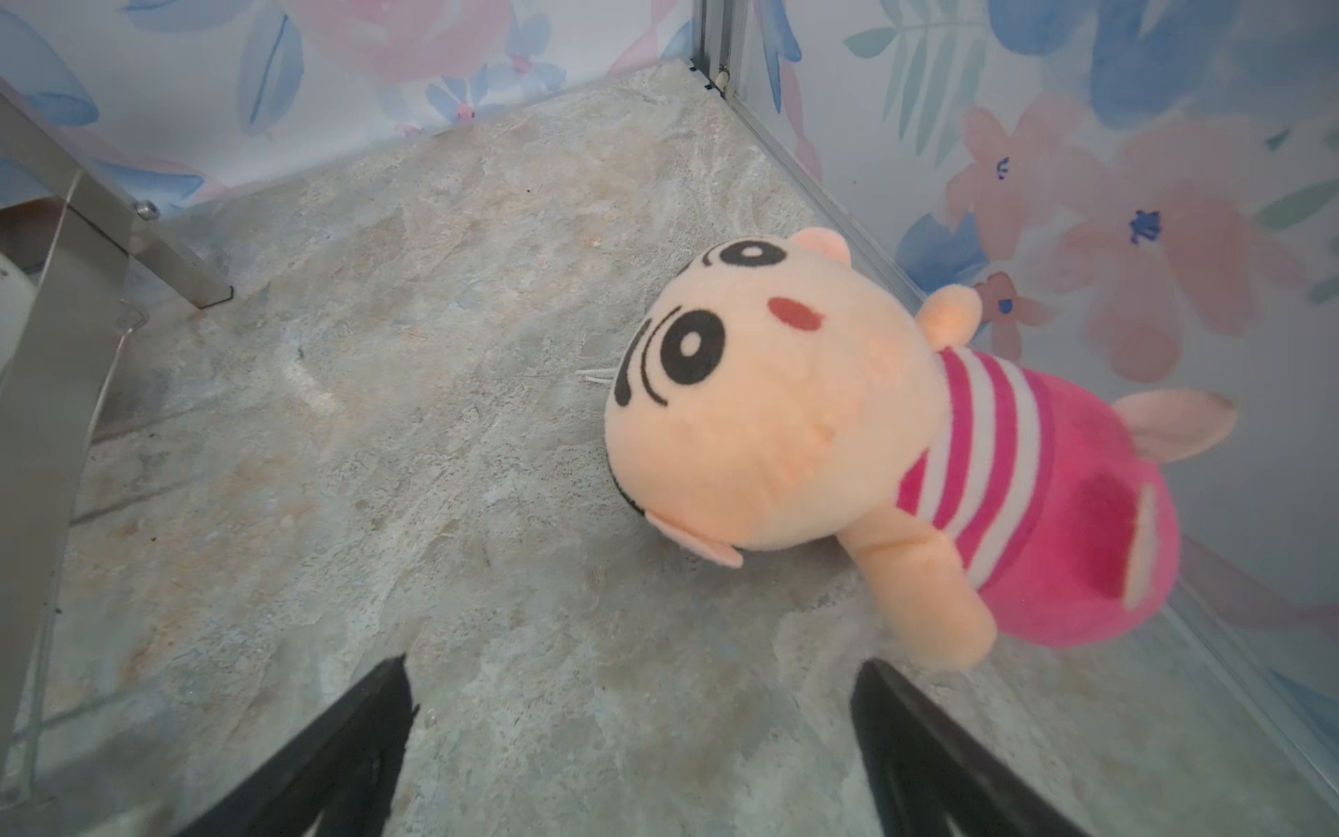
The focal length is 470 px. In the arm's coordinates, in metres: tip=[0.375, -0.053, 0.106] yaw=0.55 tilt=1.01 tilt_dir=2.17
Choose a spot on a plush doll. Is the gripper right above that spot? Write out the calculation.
Plush doll: at (806, 413)
Spot straight below the gripper: (647, 702)
Gap right in the image ~ 0.048 m
Gap up in the image ~ 0.061 m
Image right, in the arm's axes = (cos(yaw), sin(yaw)) = (cos(0.55), sin(0.55)) = (0.853, 0.523)
Image up, in the arm's axes = (-sin(yaw), cos(yaw)) = (-0.523, 0.853)
Move = gap right * image right + gap up * image up = 0.048 * (0.853, 0.523) + 0.061 * (-0.523, 0.853) = (0.009, 0.077) m
Goal = tip + move = (0.375, -0.053) + (0.009, 0.077) = (0.384, 0.024) m
Distance to move = sqrt(0.009**2 + 0.077**2) = 0.078 m
Lined up (within 0.02 m)? 0.078 >= 0.02, so no
